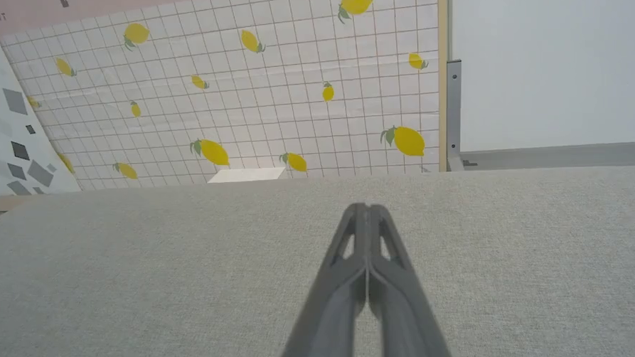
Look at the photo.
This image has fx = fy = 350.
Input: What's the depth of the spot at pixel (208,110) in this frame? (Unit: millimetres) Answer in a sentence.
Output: The spot at pixel (208,110) sits 1058 millimetres from the camera.
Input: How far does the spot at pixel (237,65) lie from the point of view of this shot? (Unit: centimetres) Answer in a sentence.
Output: The estimated depth of the spot at pixel (237,65) from the camera is 97.0 centimetres.
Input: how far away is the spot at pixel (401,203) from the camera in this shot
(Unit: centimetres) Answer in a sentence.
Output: The camera is separated from the spot at pixel (401,203) by 39.8 centimetres.
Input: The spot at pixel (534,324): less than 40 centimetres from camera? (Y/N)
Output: Y.
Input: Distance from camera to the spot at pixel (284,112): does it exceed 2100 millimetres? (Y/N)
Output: N.
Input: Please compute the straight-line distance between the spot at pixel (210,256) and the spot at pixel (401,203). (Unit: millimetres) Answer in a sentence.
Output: Measured in 3D, the distance from the spot at pixel (210,256) to the spot at pixel (401,203) is 213 millimetres.
